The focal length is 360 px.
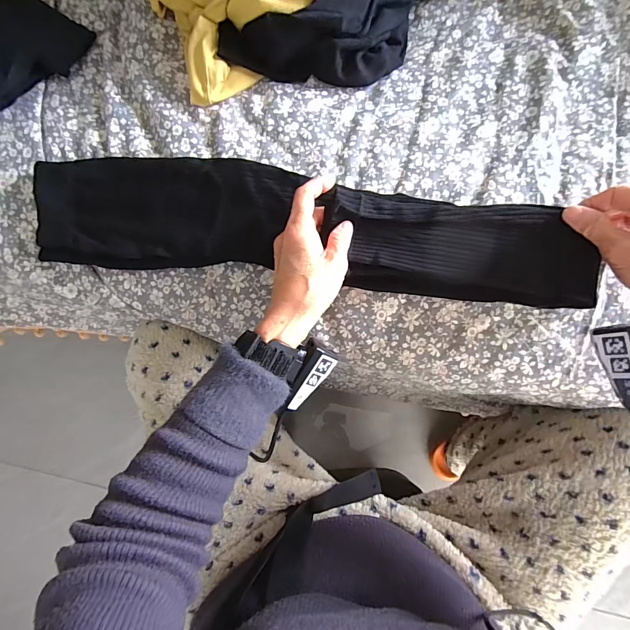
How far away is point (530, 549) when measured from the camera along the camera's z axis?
1.286ft

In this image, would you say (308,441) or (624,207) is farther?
(308,441)

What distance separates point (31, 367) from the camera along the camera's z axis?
1165 millimetres

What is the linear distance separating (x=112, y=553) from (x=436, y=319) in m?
0.333

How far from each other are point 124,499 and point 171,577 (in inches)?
2.42

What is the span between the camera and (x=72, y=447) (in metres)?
1.056

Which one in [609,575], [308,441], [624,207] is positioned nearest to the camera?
[624,207]

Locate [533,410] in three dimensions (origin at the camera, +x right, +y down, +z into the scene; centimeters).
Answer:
(29.3, 12.8, 48.6)

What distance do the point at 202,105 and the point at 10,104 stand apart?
23.4cm

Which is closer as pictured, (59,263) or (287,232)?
(287,232)

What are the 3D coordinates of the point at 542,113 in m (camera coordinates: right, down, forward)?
(0.248, -0.220, 0.396)

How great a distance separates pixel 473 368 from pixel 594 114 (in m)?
0.312

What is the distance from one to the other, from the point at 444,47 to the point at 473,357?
37.3 cm

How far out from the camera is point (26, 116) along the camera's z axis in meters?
0.430

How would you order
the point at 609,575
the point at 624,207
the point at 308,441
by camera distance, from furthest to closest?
the point at 308,441 > the point at 609,575 > the point at 624,207

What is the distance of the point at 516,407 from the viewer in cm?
52.2

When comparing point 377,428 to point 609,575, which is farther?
point 377,428

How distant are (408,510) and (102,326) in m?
0.506

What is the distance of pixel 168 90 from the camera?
426mm

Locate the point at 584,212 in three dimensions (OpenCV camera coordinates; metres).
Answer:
(0.238, -0.090, 0.320)

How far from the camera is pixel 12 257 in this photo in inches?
16.88

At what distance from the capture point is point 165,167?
38.2 centimetres

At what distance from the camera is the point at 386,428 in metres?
0.890
